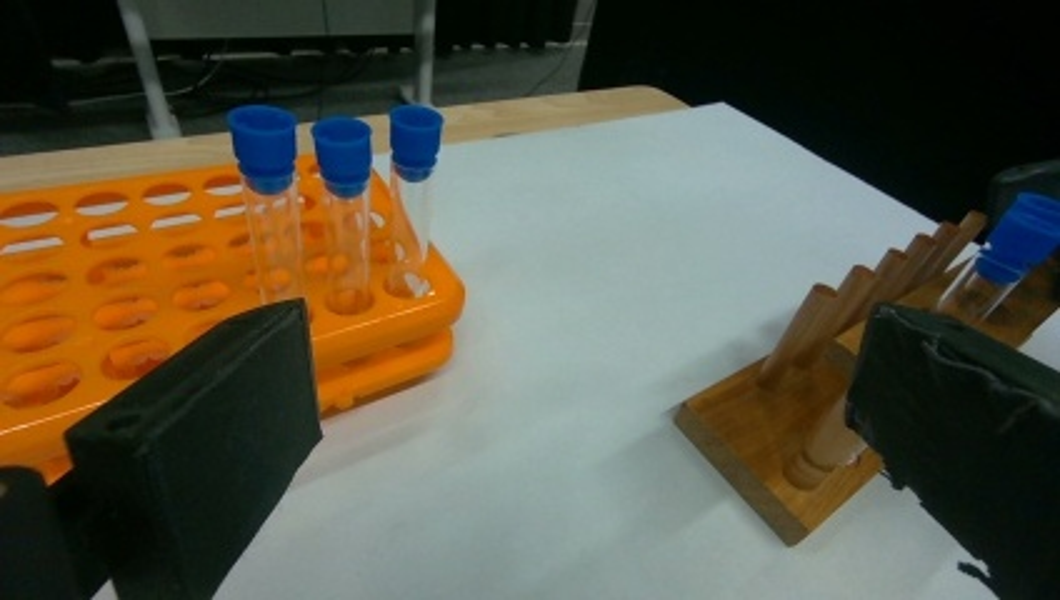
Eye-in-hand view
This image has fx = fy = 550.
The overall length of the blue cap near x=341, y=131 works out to 2 centimeters.
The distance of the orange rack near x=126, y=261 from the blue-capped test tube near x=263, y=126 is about 10 centimeters.
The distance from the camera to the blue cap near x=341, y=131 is 16 centimeters.
